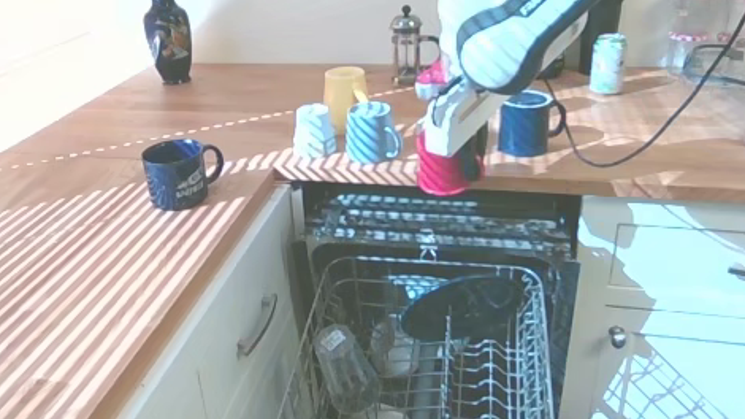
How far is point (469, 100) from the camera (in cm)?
83.9
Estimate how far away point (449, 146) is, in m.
0.833
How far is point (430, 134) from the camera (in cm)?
83.4
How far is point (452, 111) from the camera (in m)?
0.811
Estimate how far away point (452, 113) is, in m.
0.812
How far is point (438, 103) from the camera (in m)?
0.807
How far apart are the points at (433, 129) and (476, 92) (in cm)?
7.9
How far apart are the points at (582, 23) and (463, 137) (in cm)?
21.0
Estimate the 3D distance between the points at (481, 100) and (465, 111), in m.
0.042
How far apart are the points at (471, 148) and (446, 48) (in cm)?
16.6
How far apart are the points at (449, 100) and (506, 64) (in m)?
0.156
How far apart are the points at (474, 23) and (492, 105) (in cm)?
24.2
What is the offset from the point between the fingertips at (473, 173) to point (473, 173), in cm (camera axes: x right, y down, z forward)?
-0.4, -0.1, -1.5
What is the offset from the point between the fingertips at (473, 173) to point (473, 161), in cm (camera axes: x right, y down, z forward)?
-0.9, -2.0, -3.5
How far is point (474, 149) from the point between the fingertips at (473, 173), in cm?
6.0
